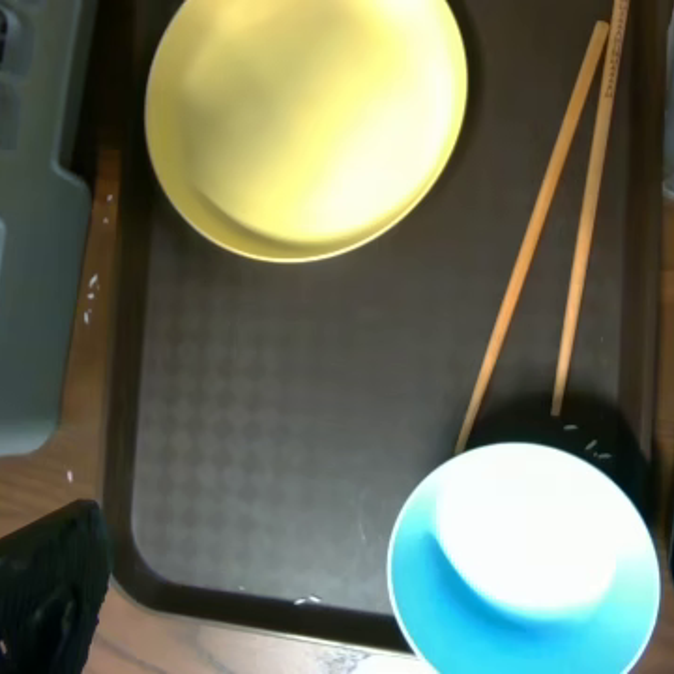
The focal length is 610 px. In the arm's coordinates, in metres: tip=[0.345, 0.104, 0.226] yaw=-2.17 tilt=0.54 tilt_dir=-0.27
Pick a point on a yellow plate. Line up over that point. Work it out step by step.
Yellow plate: at (304, 105)
Where the gripper would land: (479, 444)
Error right in the picture ≈ -0.102 m
Error up in the picture ≈ 0.186 m
Picture right, in the arm's axes = (cos(yaw), sin(yaw)) = (cos(-2.17), sin(-2.17)) = (-0.564, -0.826)
Picture up, in the arm's axes = (-sin(yaw), cos(yaw)) = (0.826, -0.564)
Move = error right × picture right + error up × picture up = -0.102 × (-0.564, -0.826) + 0.186 × (0.826, -0.564) = (0.211, -0.021) m
Goal = tip + move = (0.345, 0.104) + (0.211, -0.021) = (0.556, 0.083) m
Length of the move = √(0.211² + (-0.021)²) = 0.212 m
Lined up already (within 0.02 m)? 0.212 ≥ 0.02, so no
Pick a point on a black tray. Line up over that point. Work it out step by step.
Black tray: at (296, 367)
Where the gripper would land: (479, 444)
Error right in the picture ≈ -0.106 m
Error up in the picture ≈ 0.035 m
Picture right, in the arm's axes = (cos(yaw), sin(yaw)) = (cos(-2.17), sin(-2.17)) = (-0.564, -0.826)
Picture up, in the arm's axes = (-sin(yaw), cos(yaw)) = (0.826, -0.564)
Move = error right × picture right + error up × picture up = -0.106 × (-0.564, -0.826) + 0.035 × (0.826, -0.564) = (0.089, 0.068) m
Goal = tip + move = (0.345, 0.104) + (0.089, 0.068) = (0.434, 0.172) m
Length of the move = √(0.089² + 0.068²) = 0.112 m
Lined up already (within 0.02 m)? 0.112 ≥ 0.02, so no
